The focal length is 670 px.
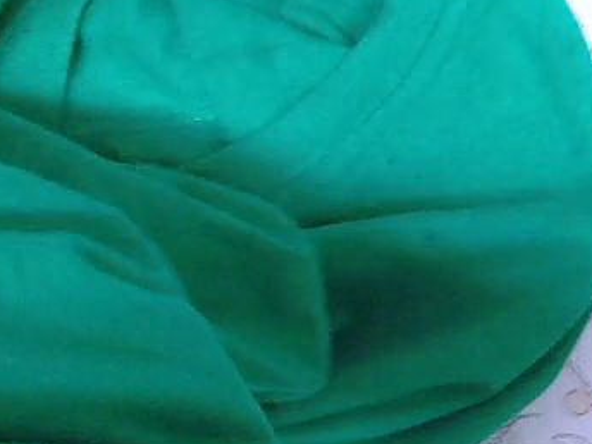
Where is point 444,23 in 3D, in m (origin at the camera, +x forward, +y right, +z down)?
(0.191, 0.043, -0.057)

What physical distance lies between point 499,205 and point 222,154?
0.251ft

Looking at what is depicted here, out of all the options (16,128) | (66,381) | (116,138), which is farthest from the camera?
(116,138)

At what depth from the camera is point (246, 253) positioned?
0.161 metres

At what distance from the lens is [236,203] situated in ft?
0.551

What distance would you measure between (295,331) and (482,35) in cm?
9.9

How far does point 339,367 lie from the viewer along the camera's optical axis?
17.2 centimetres

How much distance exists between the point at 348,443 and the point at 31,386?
0.111m

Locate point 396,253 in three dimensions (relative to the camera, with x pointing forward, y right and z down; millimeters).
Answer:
(174, 26, 8)

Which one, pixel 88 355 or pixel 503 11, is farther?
pixel 503 11

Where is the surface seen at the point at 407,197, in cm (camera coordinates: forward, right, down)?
(18.6, 3.1, -0.7)

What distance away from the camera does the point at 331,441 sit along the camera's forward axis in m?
0.173

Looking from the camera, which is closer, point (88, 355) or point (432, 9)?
point (88, 355)

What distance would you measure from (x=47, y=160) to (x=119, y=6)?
2.07 inches

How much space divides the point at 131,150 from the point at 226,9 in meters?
0.046

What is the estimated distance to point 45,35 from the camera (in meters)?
0.192

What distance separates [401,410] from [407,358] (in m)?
0.015

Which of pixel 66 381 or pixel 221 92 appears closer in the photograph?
pixel 66 381

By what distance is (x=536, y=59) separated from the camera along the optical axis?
0.187 meters

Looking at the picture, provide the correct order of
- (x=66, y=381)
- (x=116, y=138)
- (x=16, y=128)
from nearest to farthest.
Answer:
(x=66, y=381), (x=16, y=128), (x=116, y=138)

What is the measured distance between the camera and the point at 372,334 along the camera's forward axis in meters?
0.177

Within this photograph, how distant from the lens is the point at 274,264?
0.161 m

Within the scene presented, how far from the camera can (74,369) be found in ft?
0.281
